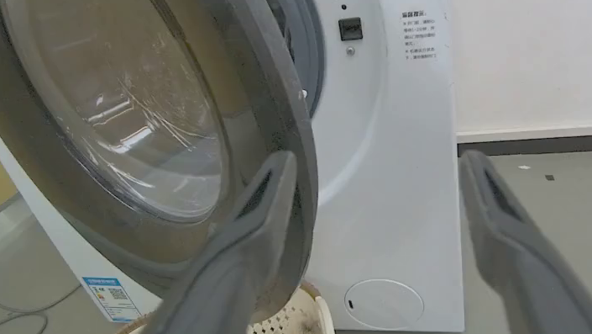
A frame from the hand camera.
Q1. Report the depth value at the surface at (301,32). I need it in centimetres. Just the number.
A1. 42.6

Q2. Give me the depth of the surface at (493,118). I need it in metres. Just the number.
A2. 0.938

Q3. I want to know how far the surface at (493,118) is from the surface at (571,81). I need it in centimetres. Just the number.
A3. 19.2

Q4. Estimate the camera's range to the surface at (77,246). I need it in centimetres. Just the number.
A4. 70.6

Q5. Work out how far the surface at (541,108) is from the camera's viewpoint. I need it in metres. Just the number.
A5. 0.890

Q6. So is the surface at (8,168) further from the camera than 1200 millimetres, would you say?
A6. no

